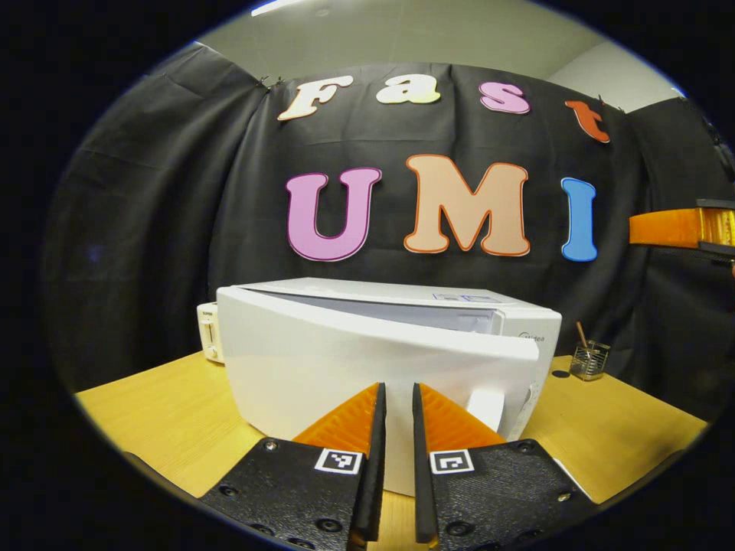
Input: Which of these is closer to the viewer: the toaster at (210, 330) or the microwave oven at (386, 360)?
Output: microwave oven
Input: I need to know: is point (465, 205) nearer the camera than point (391, 350) is? (yes/no)
Output: No.
Input: What's the difference between how far point (596, 296) is and how far point (341, 325) is from the camera? Measure in cm. Round it.
Output: 31
Input: Hey, which is nearer the camera, point (252, 317) or point (440, 242)?
Output: point (252, 317)
Input: Camera-to-point (507, 417) range? Measure in cm. Round it.
Output: 13
